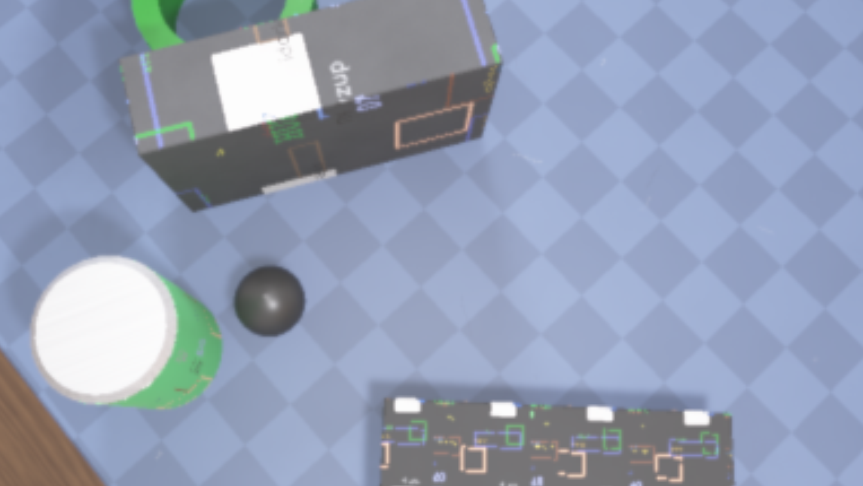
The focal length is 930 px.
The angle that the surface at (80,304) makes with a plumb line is 90 deg.
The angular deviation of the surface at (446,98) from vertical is 0 deg.
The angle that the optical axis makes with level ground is 79 deg.
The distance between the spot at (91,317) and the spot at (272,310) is 11.0 cm.
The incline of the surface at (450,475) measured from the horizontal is 0 deg.
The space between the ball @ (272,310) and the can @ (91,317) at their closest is 1.3 cm.
